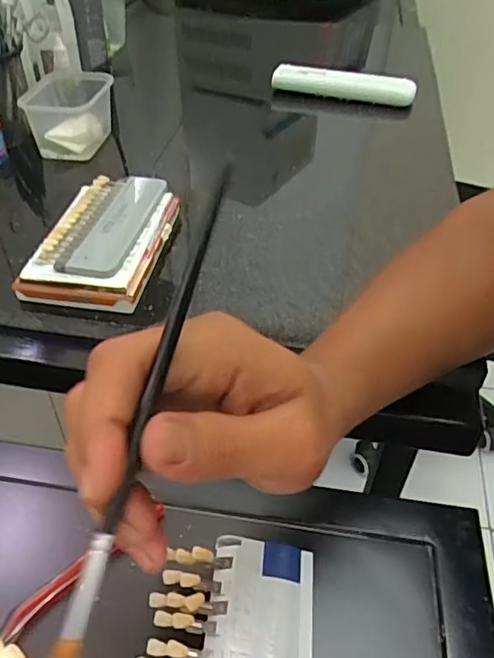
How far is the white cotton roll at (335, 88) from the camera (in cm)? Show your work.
Edge pixels: (272, 77), (416, 95)
True size ≈ 18.5 cm
Size in the image = sqrt((416 - 272)^2 + (95 - 77)^2) = 145 px
Focal length ≈ 560 px
Distance = focal length * true size / size in the image = 560 * 18.5 / 145 = 71.4 cm
